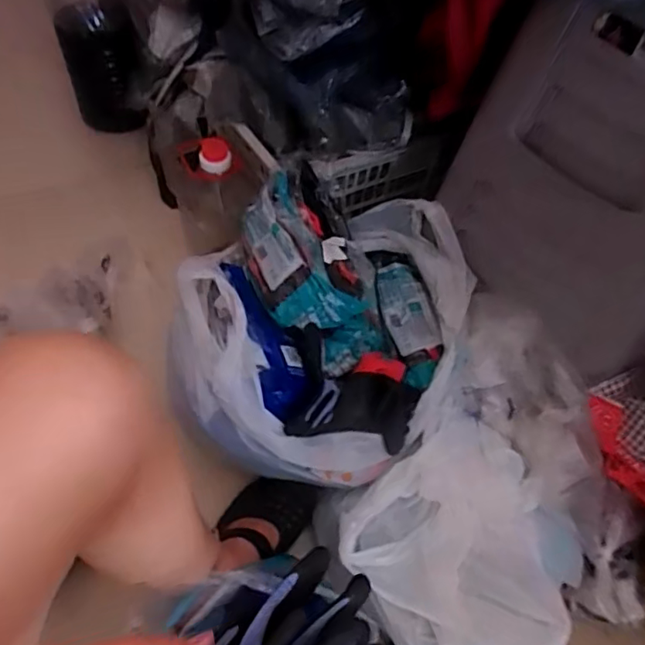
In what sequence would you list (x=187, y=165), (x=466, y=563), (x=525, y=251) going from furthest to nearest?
(x=187, y=165) > (x=525, y=251) > (x=466, y=563)

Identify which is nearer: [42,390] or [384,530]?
[42,390]

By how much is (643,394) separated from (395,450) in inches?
12.42

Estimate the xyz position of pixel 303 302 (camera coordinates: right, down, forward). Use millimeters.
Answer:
(-23, -24, 688)

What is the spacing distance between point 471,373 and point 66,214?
3.289 ft

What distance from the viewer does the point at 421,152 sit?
88.7 cm

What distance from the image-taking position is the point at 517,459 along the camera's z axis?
705 millimetres

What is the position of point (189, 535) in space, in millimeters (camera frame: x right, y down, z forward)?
(-124, 199, 526)

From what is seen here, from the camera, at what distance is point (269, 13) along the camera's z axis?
0.79 m

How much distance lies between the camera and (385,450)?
70.1cm

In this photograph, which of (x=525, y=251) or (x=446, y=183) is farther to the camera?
(x=446, y=183)

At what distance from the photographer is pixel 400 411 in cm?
70.5

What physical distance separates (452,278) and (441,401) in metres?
0.18

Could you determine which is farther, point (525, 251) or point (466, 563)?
point (525, 251)

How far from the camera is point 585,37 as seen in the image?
0.55 meters

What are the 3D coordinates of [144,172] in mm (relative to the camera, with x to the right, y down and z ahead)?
(-378, -319, 1195)

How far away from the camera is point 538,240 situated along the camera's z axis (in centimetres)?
69.5

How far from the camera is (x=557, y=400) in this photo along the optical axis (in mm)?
726

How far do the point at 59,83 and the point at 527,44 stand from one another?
3.813 ft

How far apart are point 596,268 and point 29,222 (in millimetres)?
1209

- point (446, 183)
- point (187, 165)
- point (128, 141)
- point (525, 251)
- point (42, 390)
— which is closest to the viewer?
point (42, 390)

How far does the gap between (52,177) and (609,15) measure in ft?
3.75

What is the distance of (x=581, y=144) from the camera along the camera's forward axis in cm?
61.0
